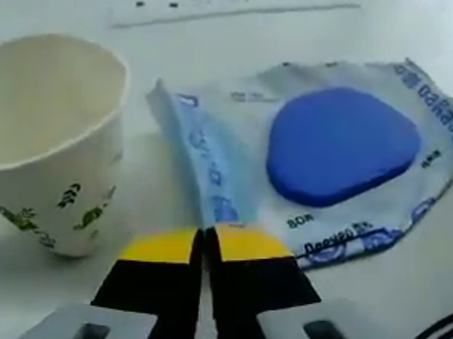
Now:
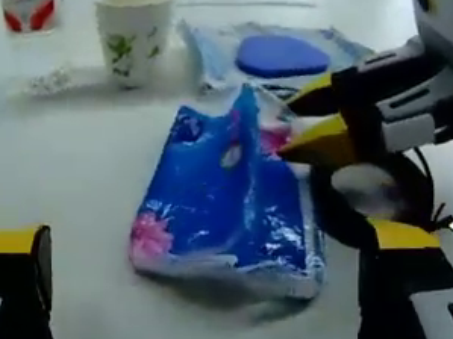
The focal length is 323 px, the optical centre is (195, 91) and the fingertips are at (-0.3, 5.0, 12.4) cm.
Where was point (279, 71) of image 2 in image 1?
[346, 191]
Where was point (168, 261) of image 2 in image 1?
out of view
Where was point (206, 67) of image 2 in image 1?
[206, 199]
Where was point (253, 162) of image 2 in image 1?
out of view
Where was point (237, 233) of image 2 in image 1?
out of view
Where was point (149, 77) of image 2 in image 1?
[94, 242]
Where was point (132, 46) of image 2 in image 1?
[35, 222]
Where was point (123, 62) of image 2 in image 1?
[34, 235]
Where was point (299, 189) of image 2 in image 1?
out of view
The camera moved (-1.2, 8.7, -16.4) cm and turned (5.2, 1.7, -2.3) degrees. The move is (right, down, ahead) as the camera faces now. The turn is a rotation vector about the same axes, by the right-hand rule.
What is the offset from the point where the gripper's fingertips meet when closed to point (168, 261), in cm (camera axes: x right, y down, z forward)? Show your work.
Match in image 1: out of view, so can't triangulate
Estimated depth ≈ 14.2 cm
Right of the camera ≈ -1.3 cm
Down from the camera ≈ 8.3 cm
From the fingertips = (right, down, depth) − fingertips = (-1.3, 8.3, 14.2) − (-0.3, 5.0, 12.4) = (-1.0, 3.3, 1.8) cm
Between the fingers? no
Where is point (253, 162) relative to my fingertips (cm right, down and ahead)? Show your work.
Match in image 1: out of view, so can't triangulate
Estimated depth ≈ 18.3 cm
Right of the camera = (x − centre x) × depth / focal length = (253 − 195) × 18.3 / 323 = 3.3 cm
Down from the camera = (y − centre y) × depth / focal length = (162 − 91) × 18.3 / 323 = 4.0 cm
From the fingertips = (right, down, depth) − fingertips = (3.3, 4.0, 18.3) − (-0.3, 5.0, 12.4) = (3.6, -1.0, 5.9) cm
Between the fingers? no
